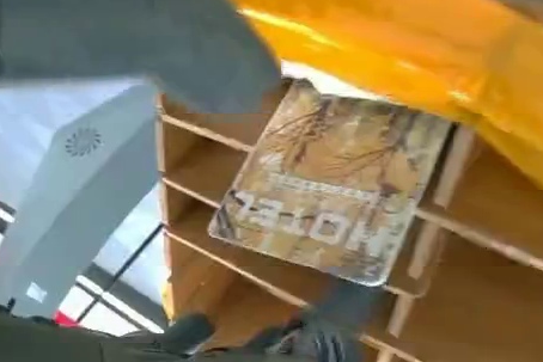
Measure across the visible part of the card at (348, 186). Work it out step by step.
Physical size ≈ 5.1 cm
Edges: (253, 148), (413, 212)
Size in the image = √((413 − 253)² + (212 − 148)²) = 172 px
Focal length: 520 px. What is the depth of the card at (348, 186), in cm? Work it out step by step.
Distance from the camera = focal length × physical size ÷ size in the image = 520 × 5.1 ÷ 172 = 15.4 cm
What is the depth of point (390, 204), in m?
0.142
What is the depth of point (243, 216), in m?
0.147
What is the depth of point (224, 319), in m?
0.266
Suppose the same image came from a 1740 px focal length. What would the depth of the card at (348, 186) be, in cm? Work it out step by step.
Distance from the camera = focal length × physical size ÷ size in the image = 1740 × 5.1 ÷ 172 = 51.6 cm
